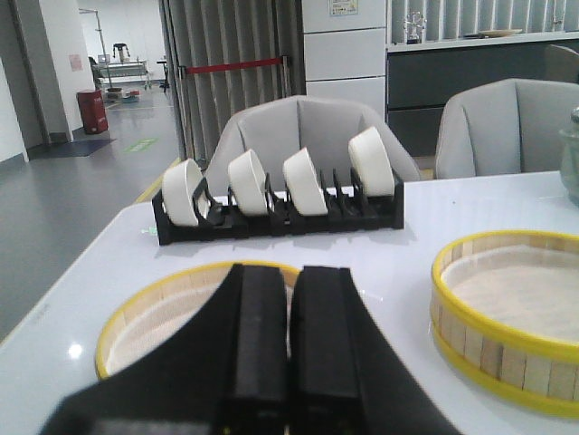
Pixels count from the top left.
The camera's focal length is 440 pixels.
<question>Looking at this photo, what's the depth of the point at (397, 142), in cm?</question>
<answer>Depth: 98.6 centimeters.</answer>
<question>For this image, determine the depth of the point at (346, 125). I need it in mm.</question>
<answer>Roughly 1036 millimeters from the viewpoint.</answer>
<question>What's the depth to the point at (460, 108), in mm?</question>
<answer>1069 millimeters.</answer>
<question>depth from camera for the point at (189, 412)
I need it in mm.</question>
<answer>63 millimeters or so.</answer>
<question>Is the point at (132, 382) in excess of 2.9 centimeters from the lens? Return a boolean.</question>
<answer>true</answer>
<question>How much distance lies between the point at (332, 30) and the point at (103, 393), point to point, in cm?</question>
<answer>Best guess: 326.3 centimeters.</answer>
